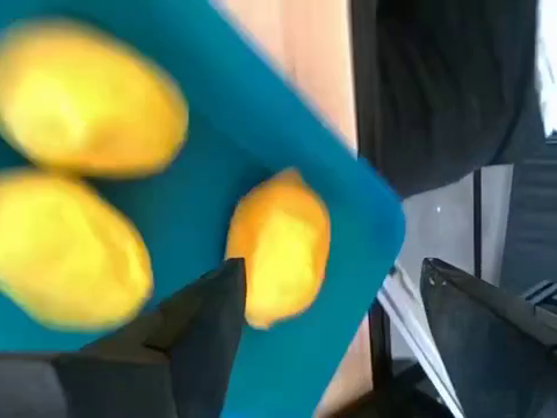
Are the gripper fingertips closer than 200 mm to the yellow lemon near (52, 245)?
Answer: Yep
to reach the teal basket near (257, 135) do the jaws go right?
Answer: Nope
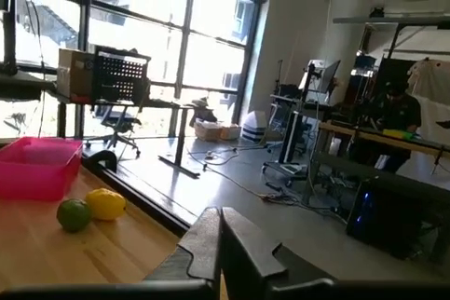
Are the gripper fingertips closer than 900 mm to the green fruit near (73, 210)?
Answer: Yep
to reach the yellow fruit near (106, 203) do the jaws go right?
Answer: Nope
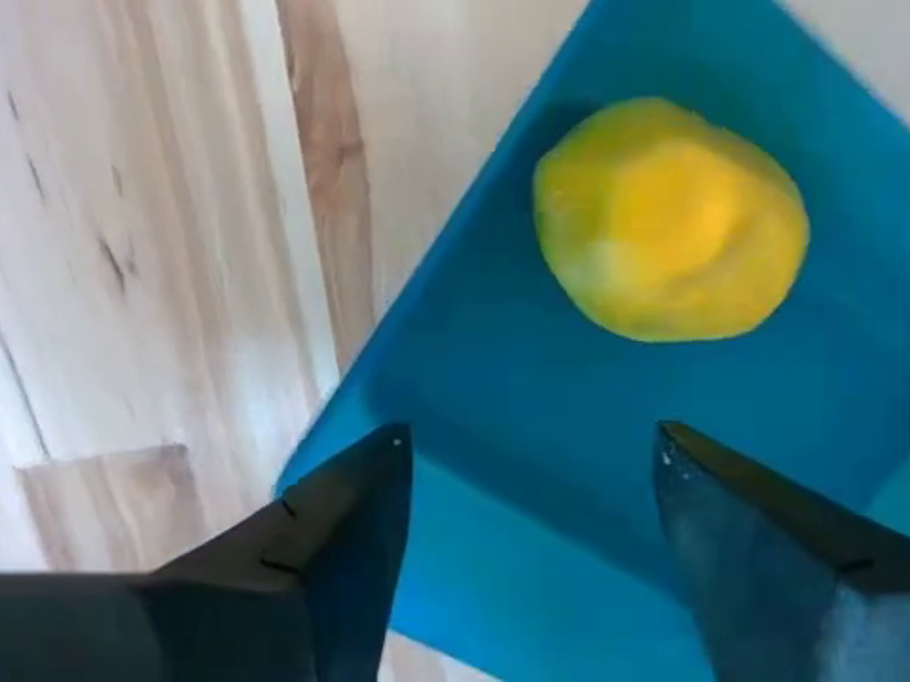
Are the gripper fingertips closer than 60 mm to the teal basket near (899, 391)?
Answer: Nope
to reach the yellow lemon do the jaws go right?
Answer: Yep
